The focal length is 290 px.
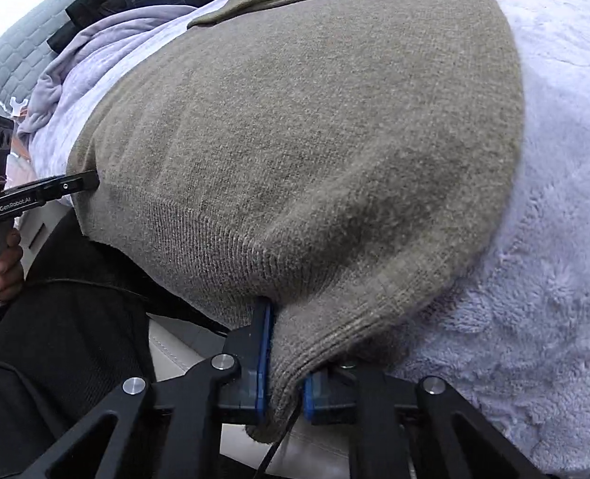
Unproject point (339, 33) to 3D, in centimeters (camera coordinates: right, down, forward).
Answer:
(2.5, -10.9, 12.4)

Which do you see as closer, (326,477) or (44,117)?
(326,477)

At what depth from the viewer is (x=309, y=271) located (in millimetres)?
88

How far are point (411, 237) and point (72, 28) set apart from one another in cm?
110.6

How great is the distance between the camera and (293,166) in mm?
97

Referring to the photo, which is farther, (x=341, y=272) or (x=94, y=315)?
(x=94, y=315)

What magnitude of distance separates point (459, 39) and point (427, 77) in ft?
0.116

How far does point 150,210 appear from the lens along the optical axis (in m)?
0.145

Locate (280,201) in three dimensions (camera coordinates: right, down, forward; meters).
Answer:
(-0.005, -0.013, 0.096)

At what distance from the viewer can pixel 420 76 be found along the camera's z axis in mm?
84

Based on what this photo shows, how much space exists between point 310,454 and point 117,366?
0.546ft

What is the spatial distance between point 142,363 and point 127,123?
7.87 inches

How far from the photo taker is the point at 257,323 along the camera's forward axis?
0.092m

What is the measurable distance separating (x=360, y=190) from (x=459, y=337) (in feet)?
0.169

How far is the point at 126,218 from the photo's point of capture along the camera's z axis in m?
0.170

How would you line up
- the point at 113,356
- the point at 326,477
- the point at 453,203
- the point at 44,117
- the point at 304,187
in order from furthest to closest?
the point at 44,117, the point at 113,356, the point at 326,477, the point at 304,187, the point at 453,203

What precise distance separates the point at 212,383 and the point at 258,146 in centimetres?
8.5

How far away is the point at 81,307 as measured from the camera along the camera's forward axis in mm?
218

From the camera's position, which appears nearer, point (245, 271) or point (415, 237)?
point (415, 237)

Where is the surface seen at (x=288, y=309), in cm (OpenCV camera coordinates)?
(-0.2, 2.3, 9.4)

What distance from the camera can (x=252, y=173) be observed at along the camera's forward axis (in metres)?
0.106

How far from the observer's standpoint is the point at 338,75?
4.16 inches

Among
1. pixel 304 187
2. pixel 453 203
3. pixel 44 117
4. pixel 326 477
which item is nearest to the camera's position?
pixel 453 203
